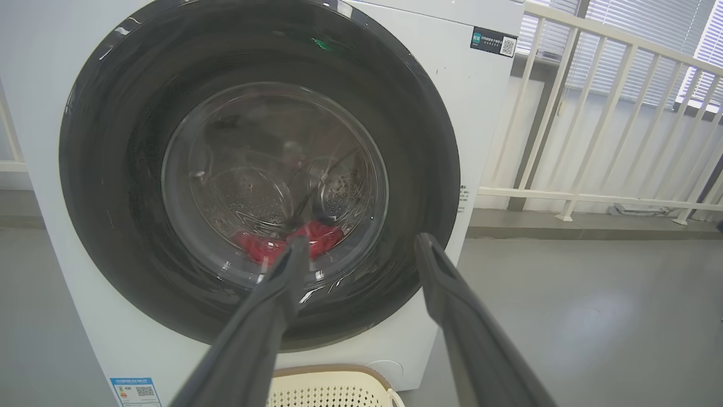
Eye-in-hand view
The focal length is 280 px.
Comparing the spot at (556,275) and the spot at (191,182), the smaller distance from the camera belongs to the spot at (191,182).
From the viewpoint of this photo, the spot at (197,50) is 0.265 meters away.
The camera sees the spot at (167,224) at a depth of 0.350 meters.
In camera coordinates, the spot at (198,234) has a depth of 0.389 meters.
